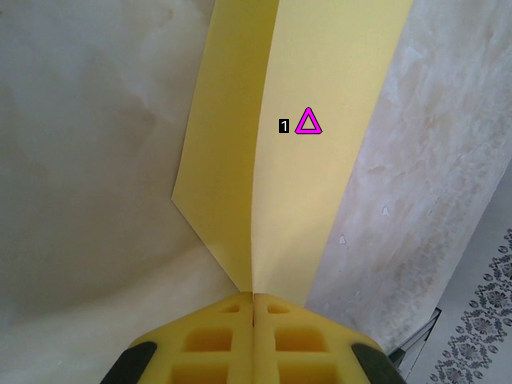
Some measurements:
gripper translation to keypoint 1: Right 20 mm, up 45 mm and forward 49 mm
